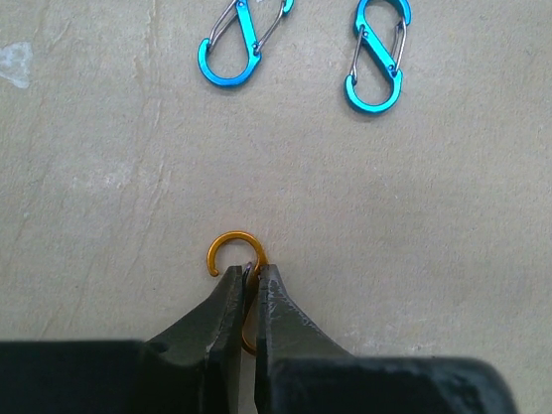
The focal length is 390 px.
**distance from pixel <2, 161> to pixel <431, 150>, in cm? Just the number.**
17.0

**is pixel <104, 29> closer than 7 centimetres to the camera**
No

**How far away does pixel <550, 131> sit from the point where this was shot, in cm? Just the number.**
16.7

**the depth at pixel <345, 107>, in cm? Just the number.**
15.8

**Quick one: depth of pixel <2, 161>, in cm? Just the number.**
14.5

